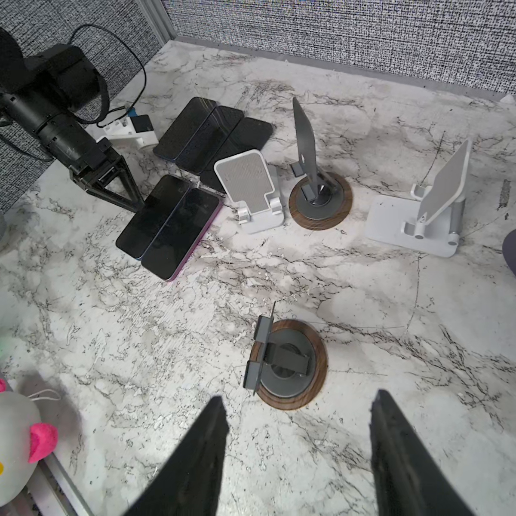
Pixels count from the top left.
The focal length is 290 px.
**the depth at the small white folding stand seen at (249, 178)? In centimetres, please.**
38.7 centimetres or so.

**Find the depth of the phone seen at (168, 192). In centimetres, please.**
50.2 centimetres or so.

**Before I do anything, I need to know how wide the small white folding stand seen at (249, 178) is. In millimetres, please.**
I'd say 72 millimetres.

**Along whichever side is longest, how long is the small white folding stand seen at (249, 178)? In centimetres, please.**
11.0 centimetres or so.

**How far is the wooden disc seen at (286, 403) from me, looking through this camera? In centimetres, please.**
31.9 centimetres.

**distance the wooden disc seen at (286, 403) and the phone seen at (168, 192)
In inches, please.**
Approximately 14.6 inches.

